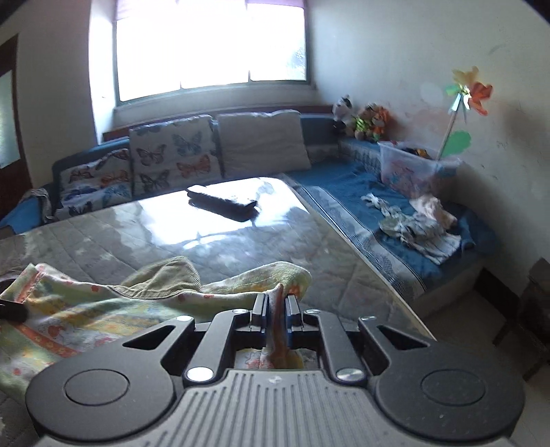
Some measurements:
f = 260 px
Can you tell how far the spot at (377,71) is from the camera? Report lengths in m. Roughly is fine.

1.47 m

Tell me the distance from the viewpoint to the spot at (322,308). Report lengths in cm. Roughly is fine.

24 cm

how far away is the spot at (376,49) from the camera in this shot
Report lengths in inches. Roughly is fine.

55 in

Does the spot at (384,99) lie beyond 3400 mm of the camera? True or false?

false

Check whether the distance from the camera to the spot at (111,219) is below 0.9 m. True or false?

true

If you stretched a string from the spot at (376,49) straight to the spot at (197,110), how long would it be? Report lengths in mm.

1710 mm

